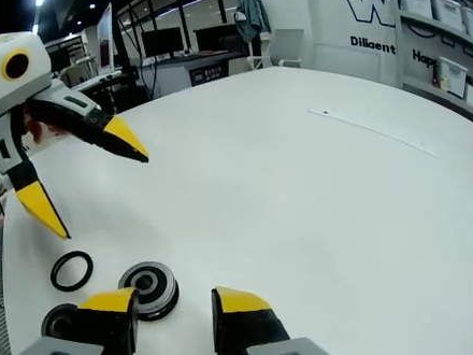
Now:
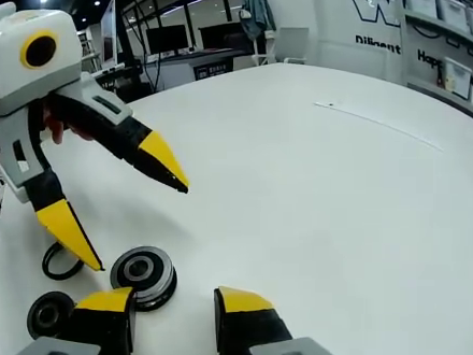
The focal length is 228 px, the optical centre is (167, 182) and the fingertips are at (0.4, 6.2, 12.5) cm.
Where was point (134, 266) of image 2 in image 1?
[141, 280]
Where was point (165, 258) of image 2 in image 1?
[167, 273]
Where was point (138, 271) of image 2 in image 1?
[144, 285]
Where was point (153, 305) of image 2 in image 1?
[157, 315]
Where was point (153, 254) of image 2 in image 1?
[156, 269]
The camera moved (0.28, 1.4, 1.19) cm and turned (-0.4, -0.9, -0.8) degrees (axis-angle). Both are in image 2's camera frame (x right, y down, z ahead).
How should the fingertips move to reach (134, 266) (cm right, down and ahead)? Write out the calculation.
Match in image 1: (141, 280)
Lens distortion: too large to triangulate
Estimated depth ≈ 14.0 cm
Right of the camera ≈ -2.1 cm
Down from the camera ≈ 5.4 cm
From the fingertips = (right, down, depth) − fingertips = (-2.1, 5.4, 14.0) − (0.4, 6.2, 12.5) = (-2.5, -0.8, 1.5) cm
Between the fingers? maybe
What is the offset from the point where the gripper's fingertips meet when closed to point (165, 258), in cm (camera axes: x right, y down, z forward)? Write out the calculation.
Match in image 1: (167, 273)
Lens distortion: too large to triangulate
Estimated depth ≈ 14.1 cm
Right of the camera ≈ -0.2 cm
Down from the camera ≈ 4.9 cm
From the fingertips = (right, down, depth) − fingertips = (-0.2, 4.9, 14.1) − (0.4, 6.2, 12.5) = (-0.6, -1.3, 1.6) cm
Between the fingers? no
